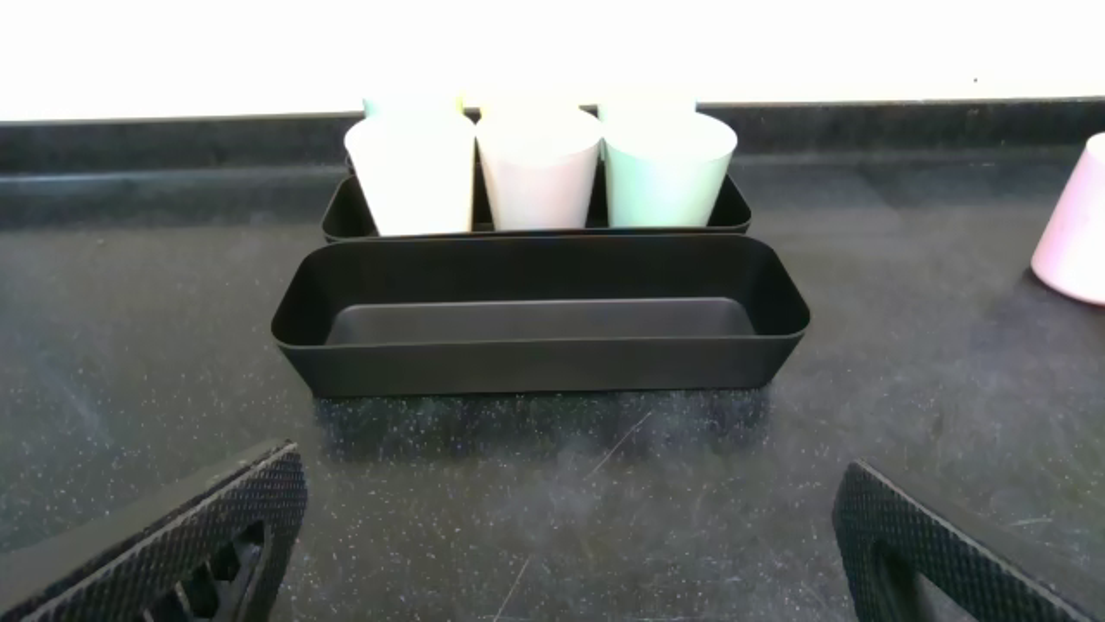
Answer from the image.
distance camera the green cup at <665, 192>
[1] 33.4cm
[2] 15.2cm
1
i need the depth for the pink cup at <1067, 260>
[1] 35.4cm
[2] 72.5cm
1
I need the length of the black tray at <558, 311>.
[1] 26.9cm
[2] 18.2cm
1
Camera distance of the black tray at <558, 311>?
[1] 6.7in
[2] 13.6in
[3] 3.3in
2
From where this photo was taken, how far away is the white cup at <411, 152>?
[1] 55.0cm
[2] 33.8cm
2
